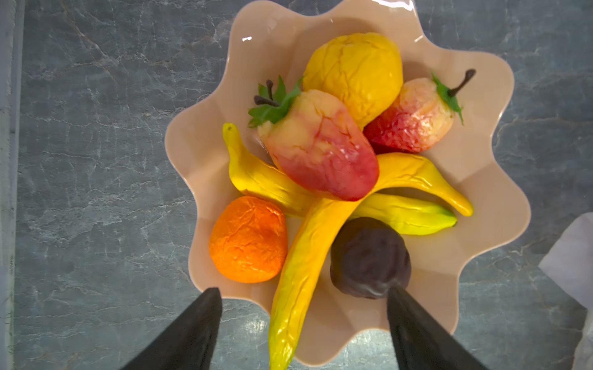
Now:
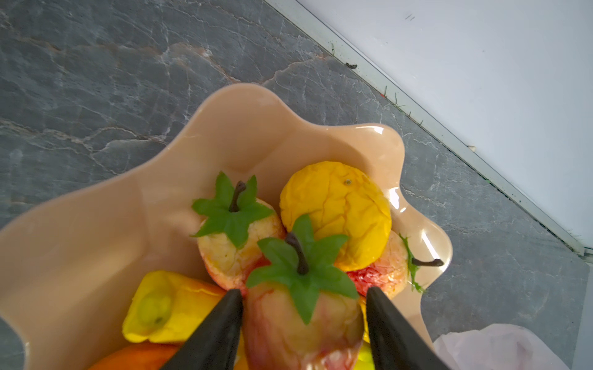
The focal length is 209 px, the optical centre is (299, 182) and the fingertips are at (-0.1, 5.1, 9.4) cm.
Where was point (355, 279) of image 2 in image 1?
[389, 128]
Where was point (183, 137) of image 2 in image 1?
[229, 65]
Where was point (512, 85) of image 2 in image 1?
out of view
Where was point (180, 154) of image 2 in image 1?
[232, 78]
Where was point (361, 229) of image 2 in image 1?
[354, 64]
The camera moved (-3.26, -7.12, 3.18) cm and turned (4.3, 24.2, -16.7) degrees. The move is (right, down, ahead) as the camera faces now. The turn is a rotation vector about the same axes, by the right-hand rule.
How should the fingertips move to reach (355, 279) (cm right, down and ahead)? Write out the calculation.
Match in image 1: (389, 128)
Lens distortion: small, but non-square pixels can throw off triangulation
Depth ≈ 13.7 cm
Right of the camera ≈ 3.6 cm
Down from the camera ≈ 5.9 cm
From the fingertips = (right, down, depth) − fingertips = (3.6, 5.9, 13.7) − (-0.1, 5.1, 9.4) = (3.7, 0.8, 4.3) cm
Between the fingers? no
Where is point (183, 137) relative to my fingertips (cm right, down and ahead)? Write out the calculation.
Match in image 1: (229, 65)
Lens distortion: small
Without the rotation = (229, 65) rotated by (-4.3, -24.2, 16.7) degrees = (162, 29)
Disparity in y = 29 − 137 = -108 px
Pixels from centre = 29 − 182 = -153 px
Depth = (focal length × move down − pixels from centre × move ahead) ÷ disparity = (209 × (-7.12) − (-153) × 3.18) ÷ (-108) = (-1488.08 − (-486.54)) ÷ (-108) = -1001.54 ÷ (-108) = 9.3 cm
Right of the camera = (x − centre x) × depth ÷ focal length = (183 − 299) × 9.3 ÷ 209 = -5.2 cm
Down from the camera = (y − centre y) × depth ÷ focal length = (137 − 182) × 9.3 ÷ 209 = -2.0 cm
From the fingertips = (right, down, depth) − fingertips = (-5.2, -2.0, 9.3) − (-0.1, 5.1, 9.4) = (-5.1, -7.1, -0.1) cm
Between the fingers? no
